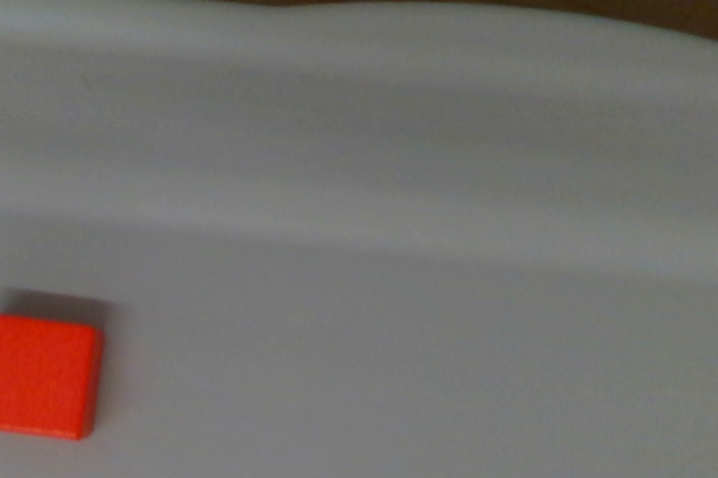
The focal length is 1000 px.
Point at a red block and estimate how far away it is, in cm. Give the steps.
Position in the image: (33, 376)
Opposite edges: (27, 435), (42, 320)
Size in the image = √((42 − 27)² + (435 − 320)²) = 116 px
Real size ≈ 4.4 cm
Distance = focal length × real size ÷ size in the image = 1000 × 4.4 ÷ 116 = 37.9 cm
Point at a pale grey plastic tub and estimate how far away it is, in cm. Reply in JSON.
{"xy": [428, 150], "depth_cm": 36.0}
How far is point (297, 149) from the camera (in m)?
0.37
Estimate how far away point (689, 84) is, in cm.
29.0
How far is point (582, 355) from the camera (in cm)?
40.2
